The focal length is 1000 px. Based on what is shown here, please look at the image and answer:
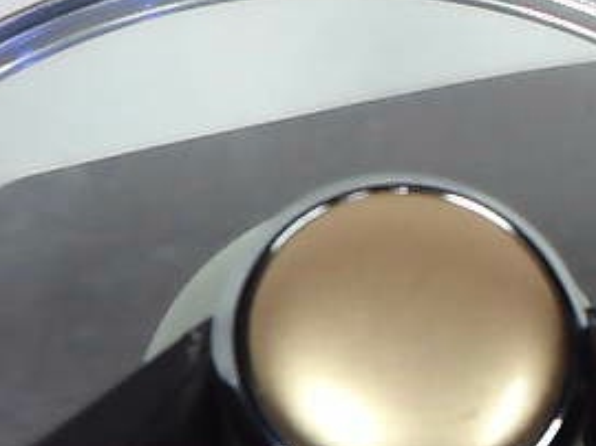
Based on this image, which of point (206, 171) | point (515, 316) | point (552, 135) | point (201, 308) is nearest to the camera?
point (515, 316)

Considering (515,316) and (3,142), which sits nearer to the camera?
(515,316)

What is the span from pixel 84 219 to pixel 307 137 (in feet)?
0.647

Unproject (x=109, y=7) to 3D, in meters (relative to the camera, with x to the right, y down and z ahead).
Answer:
(-0.036, -0.041, 0.194)

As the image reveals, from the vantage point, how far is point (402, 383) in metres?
0.105

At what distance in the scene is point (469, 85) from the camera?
2.874 feet

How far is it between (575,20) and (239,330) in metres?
0.119

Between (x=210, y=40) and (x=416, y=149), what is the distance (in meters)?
0.195

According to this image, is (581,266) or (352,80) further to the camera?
(352,80)

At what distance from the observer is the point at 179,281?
766mm

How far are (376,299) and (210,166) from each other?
769 mm

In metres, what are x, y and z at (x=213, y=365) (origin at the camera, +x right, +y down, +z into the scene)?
(-0.009, 0.016, 0.117)

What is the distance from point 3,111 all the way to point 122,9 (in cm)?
71.9

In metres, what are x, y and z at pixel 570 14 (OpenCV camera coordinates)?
(0.055, -0.042, 0.196)

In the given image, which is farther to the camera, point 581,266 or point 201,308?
point 581,266

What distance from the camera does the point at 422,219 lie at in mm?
115

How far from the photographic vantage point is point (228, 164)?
2.852 feet

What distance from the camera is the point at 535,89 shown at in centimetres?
84.4

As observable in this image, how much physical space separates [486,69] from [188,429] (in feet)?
2.634

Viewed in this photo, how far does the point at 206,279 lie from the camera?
0.158 m

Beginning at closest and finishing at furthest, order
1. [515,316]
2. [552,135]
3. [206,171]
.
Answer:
[515,316], [552,135], [206,171]

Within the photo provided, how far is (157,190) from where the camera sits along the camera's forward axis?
866 mm

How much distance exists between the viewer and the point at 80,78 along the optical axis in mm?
863
